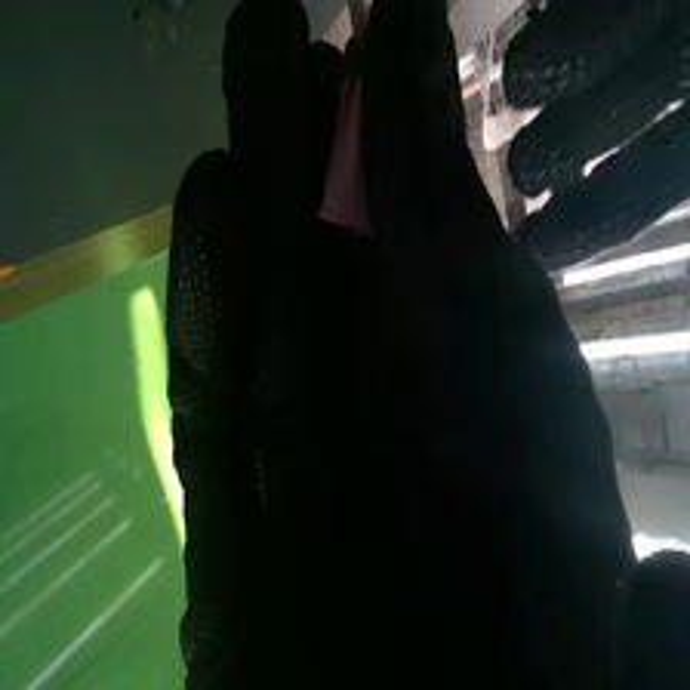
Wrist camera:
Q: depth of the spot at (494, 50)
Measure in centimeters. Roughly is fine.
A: approximately 293 cm
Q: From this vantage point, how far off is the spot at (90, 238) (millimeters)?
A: approximately 251 mm
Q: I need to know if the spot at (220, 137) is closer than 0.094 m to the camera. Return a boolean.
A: false
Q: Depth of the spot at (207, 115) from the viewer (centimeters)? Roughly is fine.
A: approximately 21 cm
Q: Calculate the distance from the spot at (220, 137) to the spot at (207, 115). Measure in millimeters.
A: approximately 25 mm
